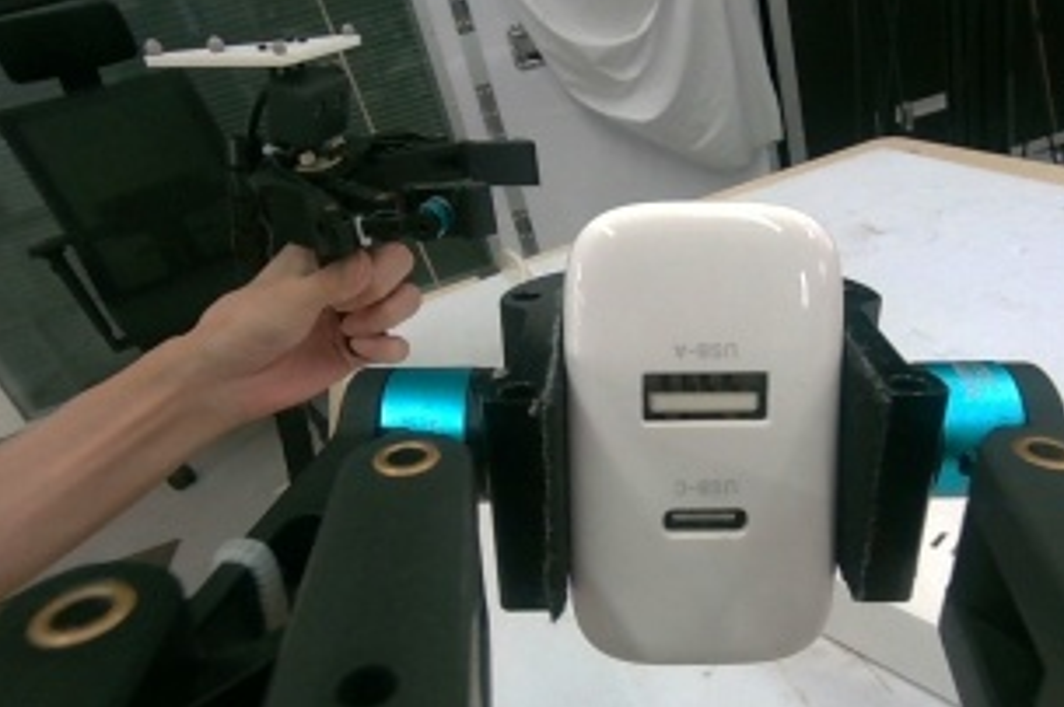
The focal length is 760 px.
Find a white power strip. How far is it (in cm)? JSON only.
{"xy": [887, 631], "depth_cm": 21.8}
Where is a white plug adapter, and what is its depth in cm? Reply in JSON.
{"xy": [701, 316], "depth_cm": 9.5}
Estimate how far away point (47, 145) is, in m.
1.76
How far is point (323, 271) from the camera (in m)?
0.38
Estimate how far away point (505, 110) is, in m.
1.84
